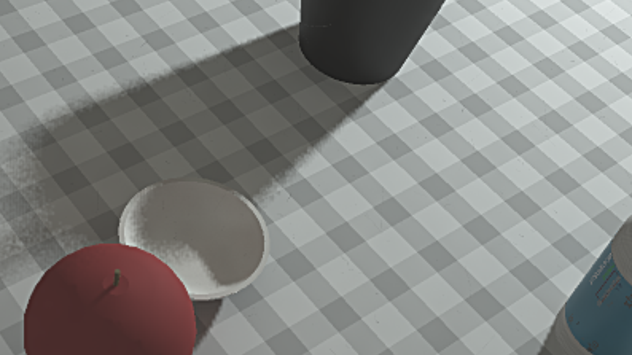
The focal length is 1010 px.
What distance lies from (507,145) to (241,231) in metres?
0.207

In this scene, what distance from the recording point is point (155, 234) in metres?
0.566

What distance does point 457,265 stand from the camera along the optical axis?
0.609 meters

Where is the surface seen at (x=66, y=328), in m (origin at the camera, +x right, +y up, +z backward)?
(-0.111, -0.068, -0.442)

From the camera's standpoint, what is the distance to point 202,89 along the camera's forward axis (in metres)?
0.658

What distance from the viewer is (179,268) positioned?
21.88 inches

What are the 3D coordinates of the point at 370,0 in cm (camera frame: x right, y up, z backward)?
(3.2, 10.8, -62.5)

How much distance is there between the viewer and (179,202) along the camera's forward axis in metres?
0.578

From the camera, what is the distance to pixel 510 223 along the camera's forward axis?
640 millimetres

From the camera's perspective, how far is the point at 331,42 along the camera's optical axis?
666 millimetres

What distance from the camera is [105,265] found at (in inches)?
18.11

